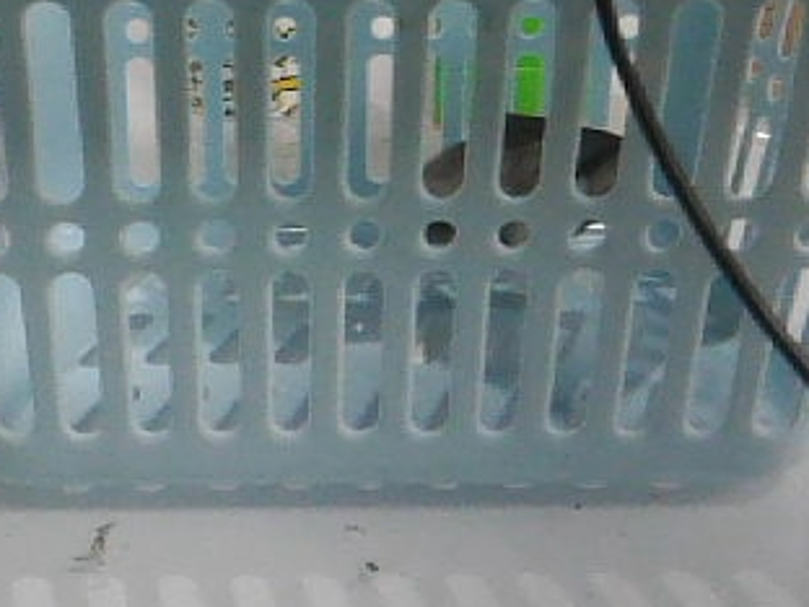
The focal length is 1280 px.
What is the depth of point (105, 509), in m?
0.370
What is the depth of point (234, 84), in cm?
30.6
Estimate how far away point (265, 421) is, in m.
0.353
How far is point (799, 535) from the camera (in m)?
0.357
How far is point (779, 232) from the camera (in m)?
0.327
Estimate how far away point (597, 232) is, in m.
0.324
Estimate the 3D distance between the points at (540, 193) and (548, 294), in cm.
3.0
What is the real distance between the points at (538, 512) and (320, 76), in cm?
14.9
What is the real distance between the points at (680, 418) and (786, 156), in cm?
8.2
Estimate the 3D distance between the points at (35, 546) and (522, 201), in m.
0.165
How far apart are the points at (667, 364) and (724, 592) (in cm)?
6.1
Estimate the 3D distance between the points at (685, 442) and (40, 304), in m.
0.182
